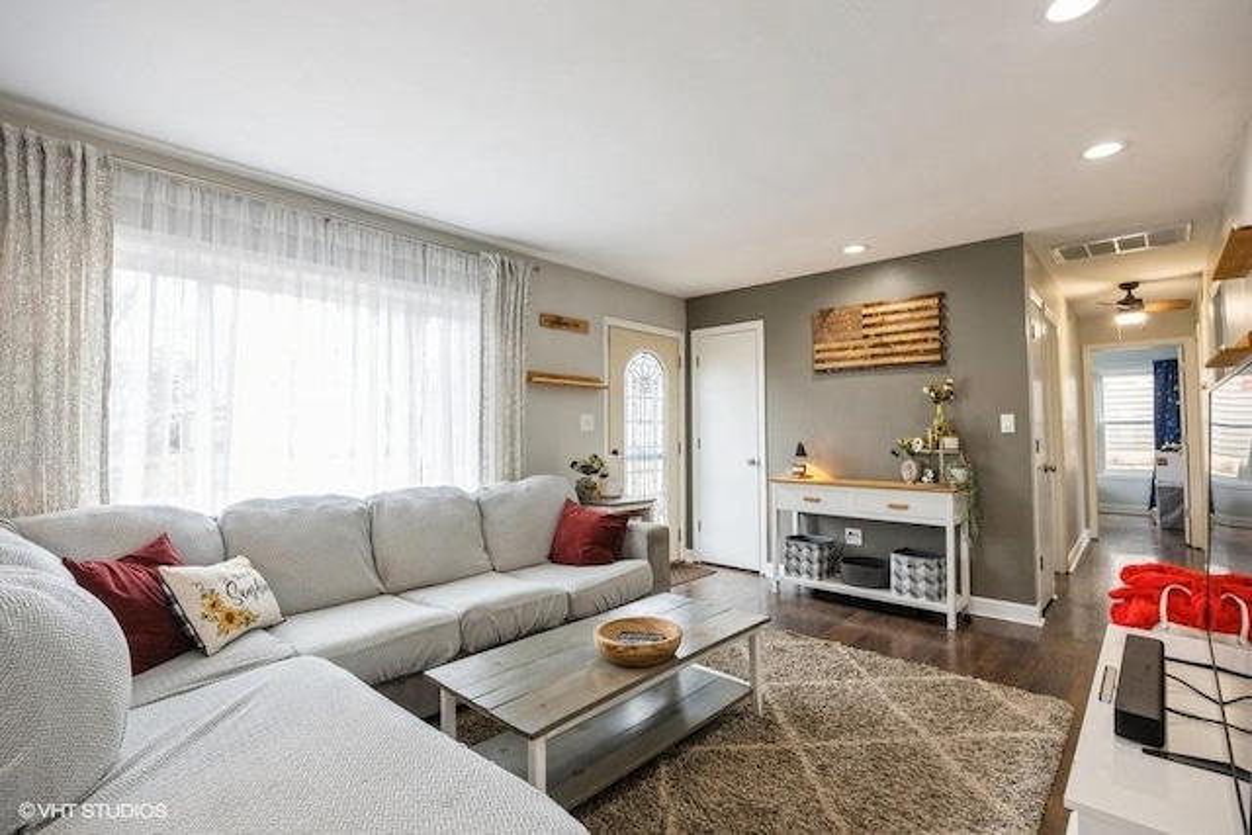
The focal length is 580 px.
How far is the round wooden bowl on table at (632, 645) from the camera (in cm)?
203.8
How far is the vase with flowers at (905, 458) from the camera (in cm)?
390.0
